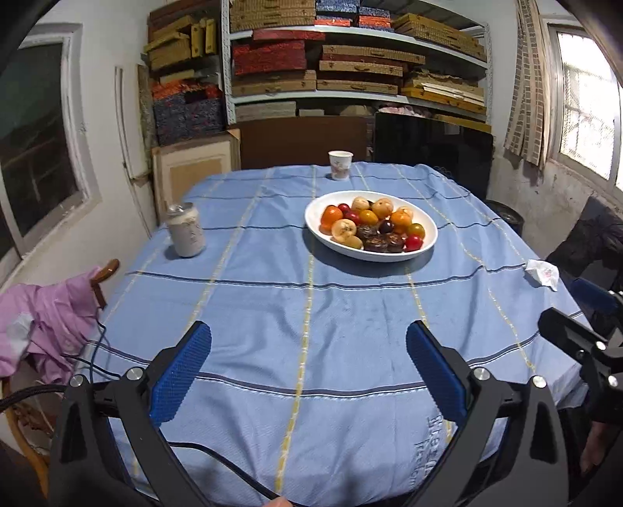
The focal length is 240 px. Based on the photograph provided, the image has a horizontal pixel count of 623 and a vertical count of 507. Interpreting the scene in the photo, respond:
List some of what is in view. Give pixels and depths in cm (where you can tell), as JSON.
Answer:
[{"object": "fruits", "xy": [371, 228], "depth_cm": 41.4}, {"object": "paper cup", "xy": [340, 165], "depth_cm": 67.5}, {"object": "drink can", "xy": [185, 231], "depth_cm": 38.0}, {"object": "white plate", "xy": [428, 242], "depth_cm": 38.9}, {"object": "crumpled tissue", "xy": [542, 273]}]

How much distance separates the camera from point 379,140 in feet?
4.352

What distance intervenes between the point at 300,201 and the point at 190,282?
338 mm

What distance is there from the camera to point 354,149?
1.422m

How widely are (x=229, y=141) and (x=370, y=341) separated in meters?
1.457

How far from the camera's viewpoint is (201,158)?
1345 mm

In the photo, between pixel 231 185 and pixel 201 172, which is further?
pixel 201 172

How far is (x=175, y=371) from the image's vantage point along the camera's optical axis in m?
0.069

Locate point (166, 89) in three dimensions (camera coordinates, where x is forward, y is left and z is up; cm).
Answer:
(116.5, 101.0, 119.5)

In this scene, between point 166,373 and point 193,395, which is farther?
point 193,395

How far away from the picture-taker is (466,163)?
1.370m

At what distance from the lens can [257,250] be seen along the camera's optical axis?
420mm

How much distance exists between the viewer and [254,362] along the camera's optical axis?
0.245 meters

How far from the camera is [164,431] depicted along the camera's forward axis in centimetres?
16.1

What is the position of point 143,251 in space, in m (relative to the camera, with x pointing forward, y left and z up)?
(0.419, 0.345, 0.012)

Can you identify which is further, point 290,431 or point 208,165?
point 208,165

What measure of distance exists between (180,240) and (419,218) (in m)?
0.468

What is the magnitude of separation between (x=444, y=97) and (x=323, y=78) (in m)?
0.829
